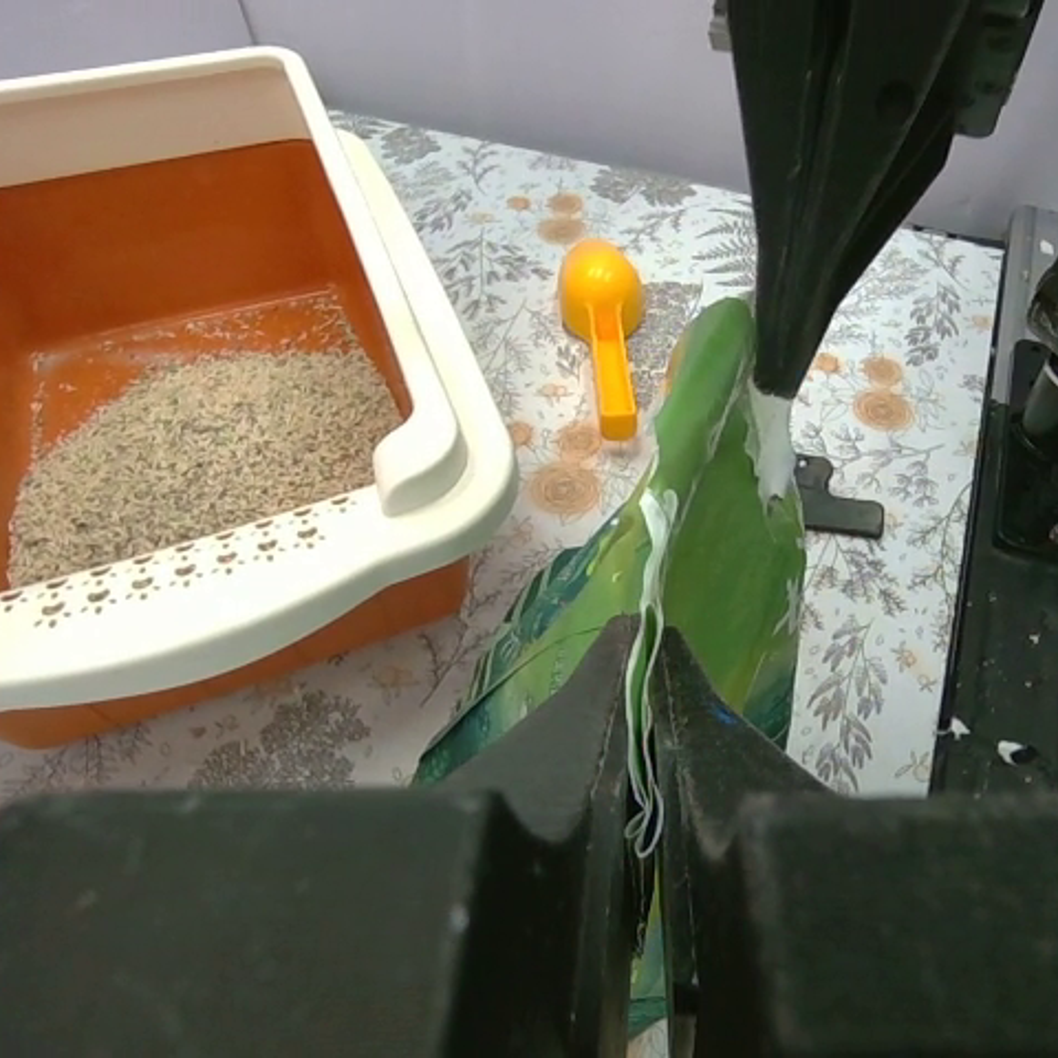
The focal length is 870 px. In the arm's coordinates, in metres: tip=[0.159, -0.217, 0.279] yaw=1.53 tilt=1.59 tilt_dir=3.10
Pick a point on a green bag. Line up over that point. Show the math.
Green bag: at (695, 556)
Where the gripper would land: (647, 641)
Gap right in the picture ≈ 0.010 m
Gap up in the picture ≈ 0.039 m
Picture right, in the arm's axes = (cos(yaw), sin(yaw)) = (cos(1.53), sin(1.53)) = (0.041, 0.999)
Picture up, in the arm's axes = (-sin(yaw), cos(yaw)) = (-0.999, 0.041)
Move = gap right * picture right + gap up * picture up = 0.010 * (0.041, 0.999) + 0.039 * (-0.999, 0.041) = (-0.039, 0.012) m
Target = tip + move = (0.159, -0.217) + (-0.039, 0.012) = (0.120, -0.205) m
Length of the move = sqrt((-0.039)^2 + 0.012^2) = 0.041 m
Lined up before moving (within 0.02 m)? 0.041 >= 0.02, so no
